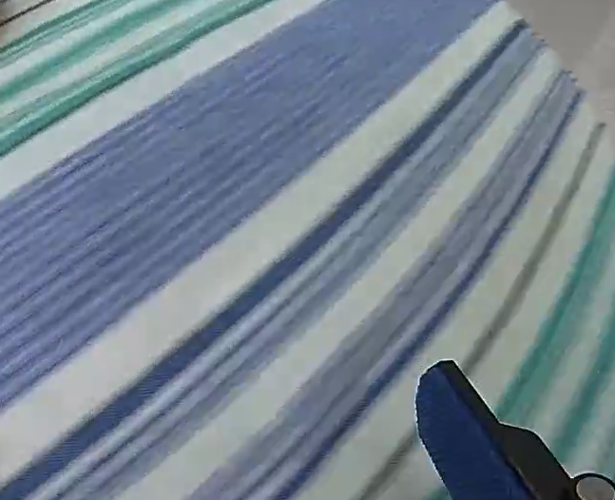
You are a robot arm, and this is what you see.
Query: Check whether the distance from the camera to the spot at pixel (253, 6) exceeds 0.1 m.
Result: Yes
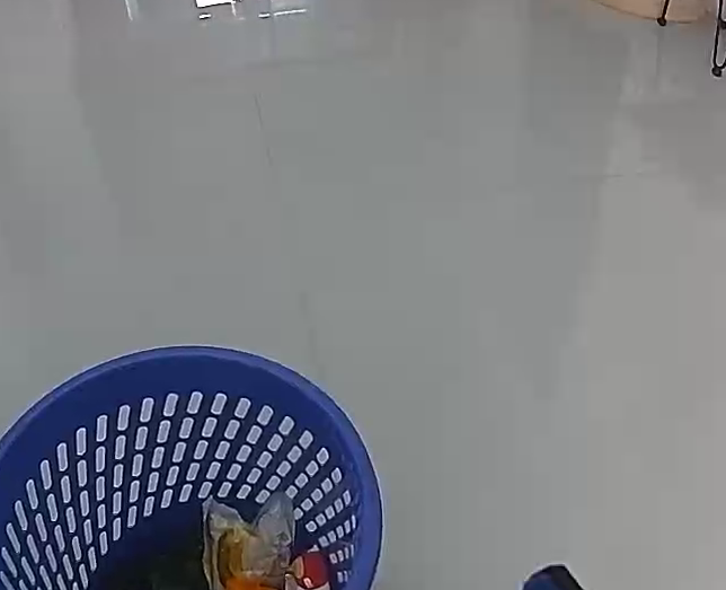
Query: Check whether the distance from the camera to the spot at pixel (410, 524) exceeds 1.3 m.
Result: No
